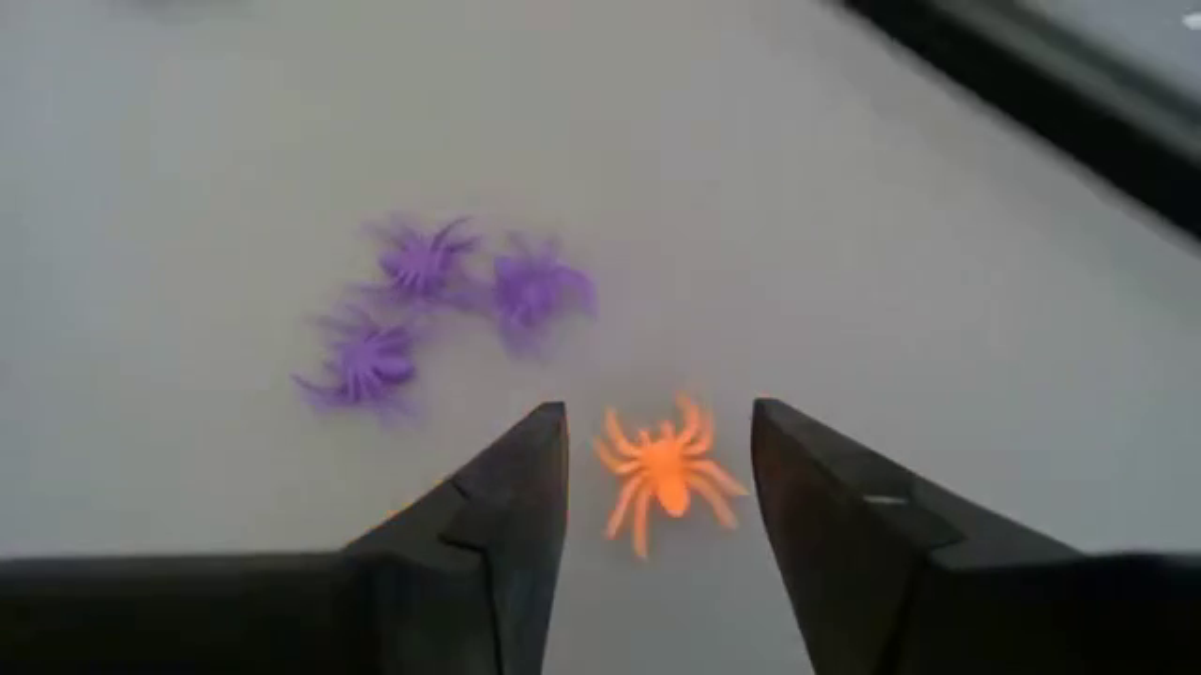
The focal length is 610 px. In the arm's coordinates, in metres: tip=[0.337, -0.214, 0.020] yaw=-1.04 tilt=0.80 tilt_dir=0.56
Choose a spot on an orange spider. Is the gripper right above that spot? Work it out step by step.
Orange spider: at (661, 475)
Going straight down, the gripper lands at: (650, 465)
Offset right in the picture ≈ 0.002 m
Offset up in the picture ≈ -0.002 m
Picture right, in the arm's axes = (cos(yaw), sin(yaw)) = (cos(-1.04), sin(-1.04)) = (0.506, -0.862)
Picture up, in the arm's axes = (-sin(yaw), cos(yaw)) = (0.862, 0.506)
Move = offset right * picture right + offset up * picture up = 0.002 * (0.506, -0.862) + (-0.002) * (0.862, 0.506) = (-0.001, -0.003) m
Target = tip + move = (0.337, -0.214) + (-0.001, -0.003) = (0.336, -0.217) m
Distance to move = sqrt((-0.001)^2 + (-0.003)^2) = 0.003 m
Lined up (within 0.02 m)? 0.003 < 0.02, so yes
